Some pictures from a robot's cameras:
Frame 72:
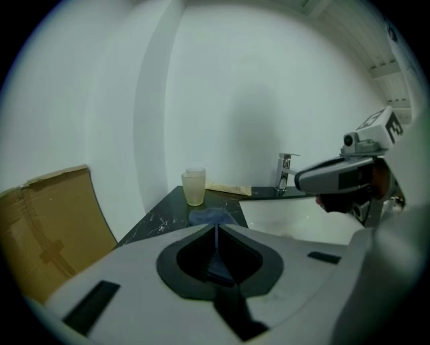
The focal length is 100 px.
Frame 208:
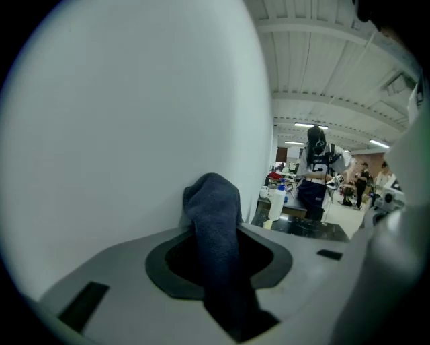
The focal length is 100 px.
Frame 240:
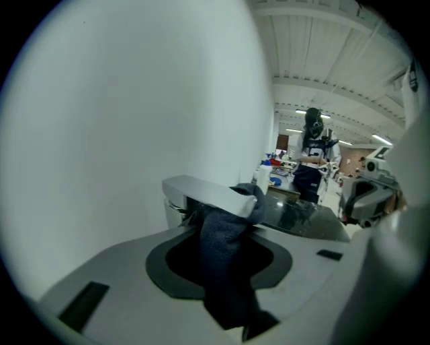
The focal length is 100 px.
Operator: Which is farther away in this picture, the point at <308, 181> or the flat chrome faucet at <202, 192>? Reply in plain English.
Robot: The more distant is the point at <308, 181>.
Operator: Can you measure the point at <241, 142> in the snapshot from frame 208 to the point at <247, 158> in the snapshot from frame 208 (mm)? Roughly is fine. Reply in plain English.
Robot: approx 97 millimetres
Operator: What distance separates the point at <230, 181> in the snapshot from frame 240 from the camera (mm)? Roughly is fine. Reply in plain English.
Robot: The camera is 469 millimetres from the point at <230, 181> in the snapshot from frame 240.
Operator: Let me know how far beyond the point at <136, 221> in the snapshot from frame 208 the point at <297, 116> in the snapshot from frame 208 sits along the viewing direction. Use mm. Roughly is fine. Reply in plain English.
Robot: 2793 millimetres farther.
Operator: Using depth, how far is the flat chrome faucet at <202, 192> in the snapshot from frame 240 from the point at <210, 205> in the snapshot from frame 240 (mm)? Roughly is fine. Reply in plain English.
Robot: 19 millimetres
